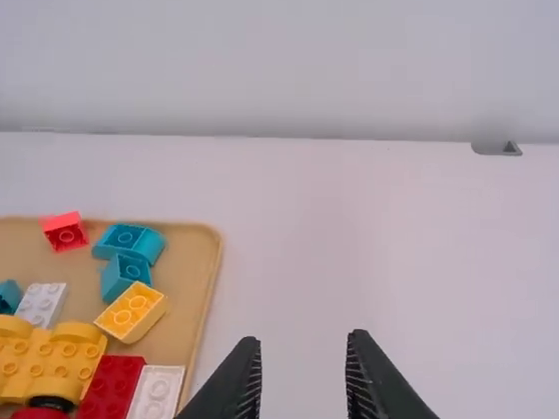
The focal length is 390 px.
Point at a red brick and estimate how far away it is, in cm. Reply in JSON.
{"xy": [111, 399], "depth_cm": 26.8}
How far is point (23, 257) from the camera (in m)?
0.383
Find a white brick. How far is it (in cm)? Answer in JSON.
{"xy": [153, 409], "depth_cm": 27.0}
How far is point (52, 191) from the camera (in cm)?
46.7
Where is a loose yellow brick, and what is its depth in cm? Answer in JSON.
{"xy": [132, 312], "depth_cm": 31.7}
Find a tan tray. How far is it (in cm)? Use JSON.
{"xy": [211, 258], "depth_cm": 38.7}
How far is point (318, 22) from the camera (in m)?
0.479
